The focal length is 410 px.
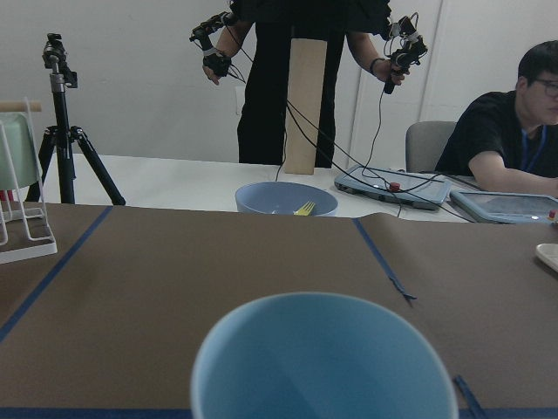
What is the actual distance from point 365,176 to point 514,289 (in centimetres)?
69.6

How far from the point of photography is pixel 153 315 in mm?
400

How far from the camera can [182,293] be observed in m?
0.44

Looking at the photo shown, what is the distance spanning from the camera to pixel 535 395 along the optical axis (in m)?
0.34

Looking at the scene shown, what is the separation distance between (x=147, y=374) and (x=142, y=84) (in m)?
2.24

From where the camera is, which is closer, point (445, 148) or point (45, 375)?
point (45, 375)

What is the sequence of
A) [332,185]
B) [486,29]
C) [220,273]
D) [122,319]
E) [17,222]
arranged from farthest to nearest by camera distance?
[486,29], [332,185], [17,222], [220,273], [122,319]

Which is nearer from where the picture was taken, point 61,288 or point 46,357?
point 46,357

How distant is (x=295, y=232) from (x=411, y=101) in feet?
7.07

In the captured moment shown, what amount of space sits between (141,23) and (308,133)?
149.2cm

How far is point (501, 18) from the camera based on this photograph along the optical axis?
2.35 metres

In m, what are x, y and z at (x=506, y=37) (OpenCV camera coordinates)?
(1.346, -1.032, 2.397)

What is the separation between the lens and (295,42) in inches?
44.04

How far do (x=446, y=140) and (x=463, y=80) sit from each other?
1104mm

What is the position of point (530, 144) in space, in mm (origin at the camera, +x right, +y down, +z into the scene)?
(819, -220, 1319)

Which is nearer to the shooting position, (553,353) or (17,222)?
(553,353)

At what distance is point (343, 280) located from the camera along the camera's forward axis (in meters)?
0.49

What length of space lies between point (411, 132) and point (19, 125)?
144.7 cm

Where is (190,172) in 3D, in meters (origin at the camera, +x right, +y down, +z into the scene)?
(-0.258, -0.115, 1.177)

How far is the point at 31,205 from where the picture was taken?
612mm

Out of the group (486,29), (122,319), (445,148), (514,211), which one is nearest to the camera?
(122,319)

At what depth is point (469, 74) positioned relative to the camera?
8.068ft

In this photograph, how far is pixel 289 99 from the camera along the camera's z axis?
1.18 meters
